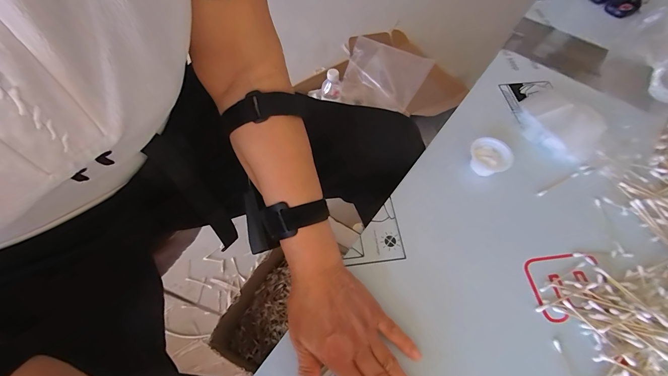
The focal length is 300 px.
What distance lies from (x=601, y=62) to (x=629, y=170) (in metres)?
0.22

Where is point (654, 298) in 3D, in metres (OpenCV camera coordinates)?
(0.351, 0.121, 0.330)

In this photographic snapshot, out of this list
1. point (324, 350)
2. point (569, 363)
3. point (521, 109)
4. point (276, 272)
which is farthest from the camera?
point (276, 272)

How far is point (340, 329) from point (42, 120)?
26.5 cm

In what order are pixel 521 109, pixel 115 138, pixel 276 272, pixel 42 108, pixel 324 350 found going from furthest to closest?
pixel 276 272 > pixel 521 109 > pixel 324 350 > pixel 115 138 > pixel 42 108

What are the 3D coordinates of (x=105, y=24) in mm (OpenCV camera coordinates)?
(-114, -81, 150)

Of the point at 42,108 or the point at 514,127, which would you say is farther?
the point at 514,127

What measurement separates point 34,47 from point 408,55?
1021mm

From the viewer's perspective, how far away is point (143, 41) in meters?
0.17

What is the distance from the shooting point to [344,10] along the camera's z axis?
148.1 cm

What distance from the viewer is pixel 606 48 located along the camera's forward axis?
1.778 ft

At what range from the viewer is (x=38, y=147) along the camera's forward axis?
151 millimetres

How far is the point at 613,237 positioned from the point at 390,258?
0.919 feet

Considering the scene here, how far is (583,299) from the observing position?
1.091 feet

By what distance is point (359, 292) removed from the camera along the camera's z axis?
0.32 meters

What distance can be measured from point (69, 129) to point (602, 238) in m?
0.53

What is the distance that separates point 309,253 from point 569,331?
29.1 centimetres

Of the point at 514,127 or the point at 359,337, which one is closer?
the point at 359,337

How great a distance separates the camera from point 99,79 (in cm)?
16.1

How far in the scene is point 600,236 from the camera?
14.77 inches

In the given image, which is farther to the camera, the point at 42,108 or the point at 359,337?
the point at 359,337

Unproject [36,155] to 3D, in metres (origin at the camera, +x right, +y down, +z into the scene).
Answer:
(-0.150, -0.016, 0.152)

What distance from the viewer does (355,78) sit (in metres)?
1.05
